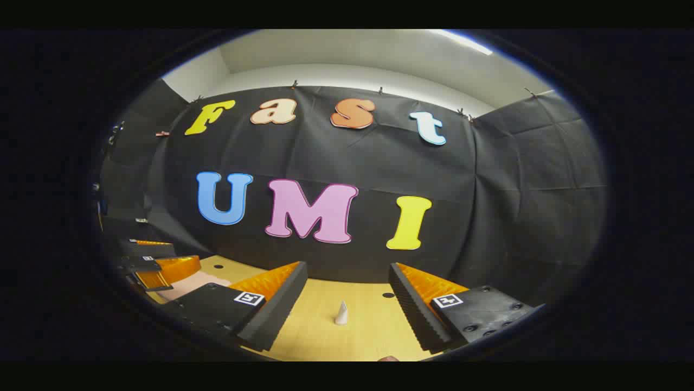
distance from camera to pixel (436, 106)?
63.5 cm

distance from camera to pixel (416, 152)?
65.4 cm

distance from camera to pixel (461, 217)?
68.6 cm

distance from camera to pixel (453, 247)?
69.8 cm

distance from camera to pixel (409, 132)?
64.3 cm

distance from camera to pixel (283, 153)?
64.9 cm

